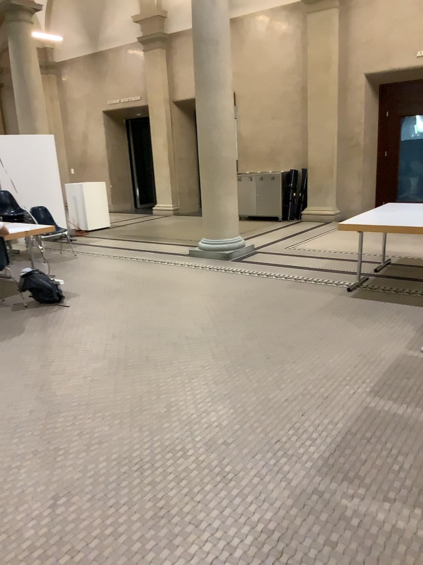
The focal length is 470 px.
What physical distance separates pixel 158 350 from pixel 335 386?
1399 mm

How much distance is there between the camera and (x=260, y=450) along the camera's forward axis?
7.88 ft

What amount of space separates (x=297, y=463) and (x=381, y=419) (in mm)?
624

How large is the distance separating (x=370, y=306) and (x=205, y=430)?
7.94 feet

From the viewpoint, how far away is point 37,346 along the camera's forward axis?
3.91m

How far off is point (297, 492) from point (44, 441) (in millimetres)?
1399

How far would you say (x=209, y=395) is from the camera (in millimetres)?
2984

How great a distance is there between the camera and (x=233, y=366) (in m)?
3.36

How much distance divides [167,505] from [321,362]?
1668mm

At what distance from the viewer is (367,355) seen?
3.40 metres

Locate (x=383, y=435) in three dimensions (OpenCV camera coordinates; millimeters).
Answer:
(908, 832, 2459)

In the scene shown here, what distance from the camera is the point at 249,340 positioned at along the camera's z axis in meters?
3.81

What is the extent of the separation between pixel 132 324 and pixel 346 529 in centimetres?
276

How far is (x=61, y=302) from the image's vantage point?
498cm

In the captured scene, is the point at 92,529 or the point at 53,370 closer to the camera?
the point at 92,529

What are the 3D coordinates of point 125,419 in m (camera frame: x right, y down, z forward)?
(-0.50, 0.84, 2.75)

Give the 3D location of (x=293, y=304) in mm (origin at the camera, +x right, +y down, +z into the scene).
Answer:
(806, 276, 4574)

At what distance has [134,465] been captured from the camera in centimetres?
234

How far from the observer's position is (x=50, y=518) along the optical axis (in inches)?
79.8
